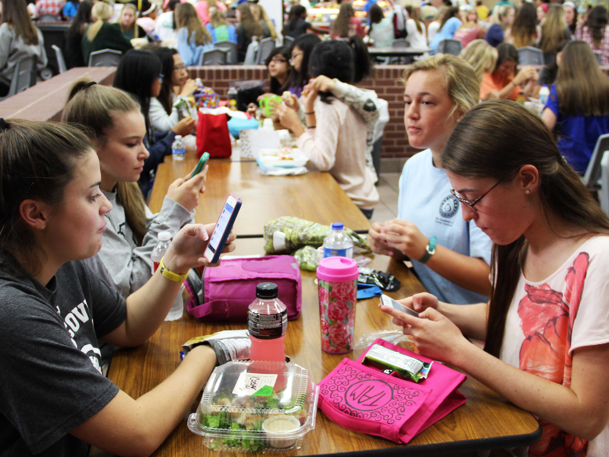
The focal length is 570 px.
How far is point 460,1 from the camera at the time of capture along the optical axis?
54.8 ft

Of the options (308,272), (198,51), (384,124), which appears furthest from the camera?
(198,51)

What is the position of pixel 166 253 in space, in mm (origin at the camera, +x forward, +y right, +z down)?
(1541, -376, 68)

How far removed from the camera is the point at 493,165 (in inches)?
53.3

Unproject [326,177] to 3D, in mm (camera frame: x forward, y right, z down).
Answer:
(3284, 126, -293)

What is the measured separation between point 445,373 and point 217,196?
1776 millimetres

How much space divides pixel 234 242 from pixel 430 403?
1.10 m

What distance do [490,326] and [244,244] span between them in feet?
3.52

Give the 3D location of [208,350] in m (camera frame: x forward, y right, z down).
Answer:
(1.38, -0.23, 0.30)

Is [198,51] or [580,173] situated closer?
[580,173]

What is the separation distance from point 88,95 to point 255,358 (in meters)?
1.18

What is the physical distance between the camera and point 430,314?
1.40 meters

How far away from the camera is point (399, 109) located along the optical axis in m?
6.50

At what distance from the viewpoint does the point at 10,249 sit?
44.4 inches

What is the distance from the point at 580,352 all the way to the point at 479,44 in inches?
185

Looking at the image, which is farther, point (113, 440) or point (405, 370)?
point (405, 370)

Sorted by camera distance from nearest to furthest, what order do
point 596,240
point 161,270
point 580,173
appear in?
1. point 596,240
2. point 161,270
3. point 580,173

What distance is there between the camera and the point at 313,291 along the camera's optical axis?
6.27ft

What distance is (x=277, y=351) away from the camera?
1.36 metres

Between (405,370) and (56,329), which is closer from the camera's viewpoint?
(56,329)

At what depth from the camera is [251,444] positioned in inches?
45.3

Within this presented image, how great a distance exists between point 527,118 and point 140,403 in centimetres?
109

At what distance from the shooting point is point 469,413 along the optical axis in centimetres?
128
